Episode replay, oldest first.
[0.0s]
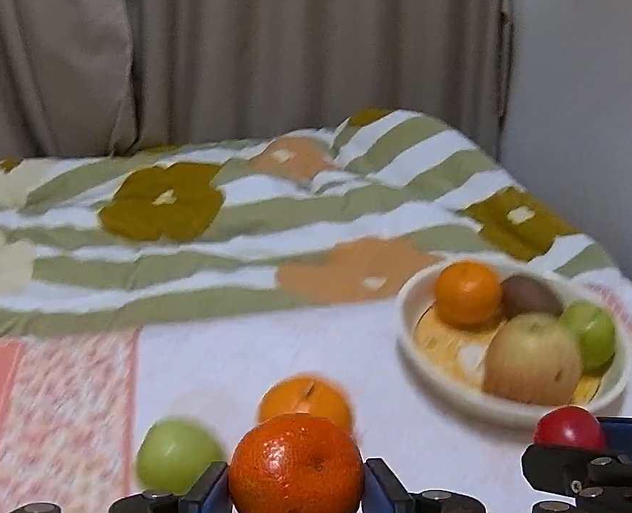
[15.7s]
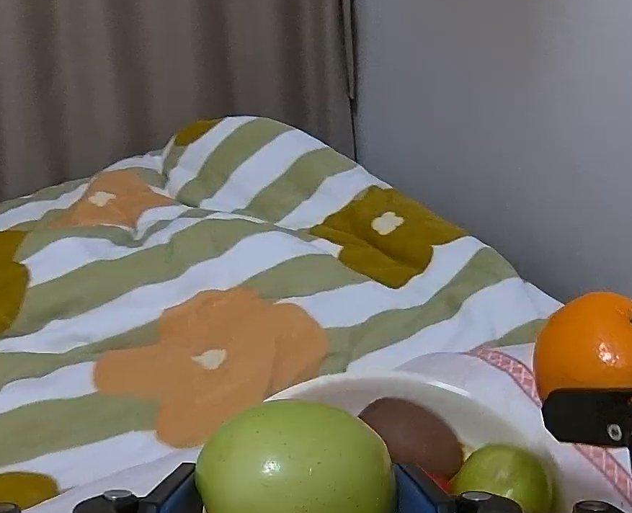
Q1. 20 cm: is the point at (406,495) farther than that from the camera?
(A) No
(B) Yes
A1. A

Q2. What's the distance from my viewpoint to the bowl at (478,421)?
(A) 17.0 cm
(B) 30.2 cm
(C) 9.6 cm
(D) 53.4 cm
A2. B

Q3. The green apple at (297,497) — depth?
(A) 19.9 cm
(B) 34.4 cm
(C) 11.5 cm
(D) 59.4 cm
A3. C

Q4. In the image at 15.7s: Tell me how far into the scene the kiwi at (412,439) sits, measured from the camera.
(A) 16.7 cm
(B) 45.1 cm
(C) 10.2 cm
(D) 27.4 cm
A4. D

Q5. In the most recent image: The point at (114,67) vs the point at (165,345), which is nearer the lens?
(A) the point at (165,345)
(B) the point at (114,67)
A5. A

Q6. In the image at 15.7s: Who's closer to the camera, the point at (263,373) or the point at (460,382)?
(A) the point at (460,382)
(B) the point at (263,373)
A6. A

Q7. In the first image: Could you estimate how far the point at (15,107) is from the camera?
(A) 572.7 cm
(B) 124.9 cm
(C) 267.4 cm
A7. B

